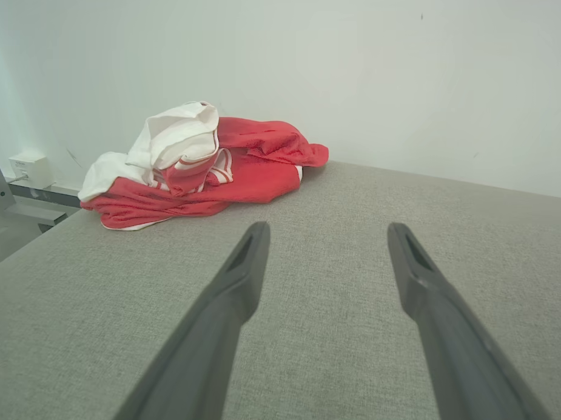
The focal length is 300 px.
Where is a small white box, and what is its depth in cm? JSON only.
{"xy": [28, 163], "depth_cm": 81.0}
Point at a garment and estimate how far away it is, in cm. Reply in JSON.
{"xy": [247, 172], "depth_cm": 36.1}
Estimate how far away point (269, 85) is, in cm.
64.5
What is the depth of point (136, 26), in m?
0.630
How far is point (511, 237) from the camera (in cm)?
32.9
